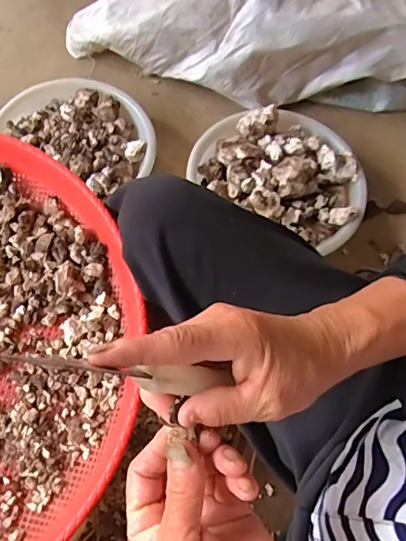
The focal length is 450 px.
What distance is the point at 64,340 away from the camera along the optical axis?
1.491 feet

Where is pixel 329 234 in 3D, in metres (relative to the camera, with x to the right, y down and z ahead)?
(0.204, -0.058, 0.849)

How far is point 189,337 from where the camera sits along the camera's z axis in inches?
9.12

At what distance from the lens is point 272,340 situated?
0.825 ft

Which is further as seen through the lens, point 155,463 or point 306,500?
point 306,500

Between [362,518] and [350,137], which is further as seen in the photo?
[350,137]

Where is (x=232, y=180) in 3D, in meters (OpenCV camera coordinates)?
(0.039, -0.156, 0.834)

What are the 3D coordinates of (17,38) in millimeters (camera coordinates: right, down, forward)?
(-413, -504, 934)

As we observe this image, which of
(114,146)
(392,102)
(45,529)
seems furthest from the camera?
(392,102)

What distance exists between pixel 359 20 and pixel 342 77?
0.328 feet

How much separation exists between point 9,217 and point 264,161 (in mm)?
502

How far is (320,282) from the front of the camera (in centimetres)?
39.2

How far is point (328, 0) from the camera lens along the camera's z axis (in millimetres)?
873

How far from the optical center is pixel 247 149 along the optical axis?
0.855 m

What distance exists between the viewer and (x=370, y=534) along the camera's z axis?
298mm

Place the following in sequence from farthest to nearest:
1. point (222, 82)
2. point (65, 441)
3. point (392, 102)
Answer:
point (392, 102)
point (222, 82)
point (65, 441)

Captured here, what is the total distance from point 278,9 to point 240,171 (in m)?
0.285

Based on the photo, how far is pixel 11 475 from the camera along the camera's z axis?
39.8 cm

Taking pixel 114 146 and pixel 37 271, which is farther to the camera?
pixel 114 146

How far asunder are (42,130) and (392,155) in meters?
0.696

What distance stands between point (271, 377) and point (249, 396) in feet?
0.052

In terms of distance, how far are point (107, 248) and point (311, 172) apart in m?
0.469

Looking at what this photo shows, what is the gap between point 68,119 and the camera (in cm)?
81.0
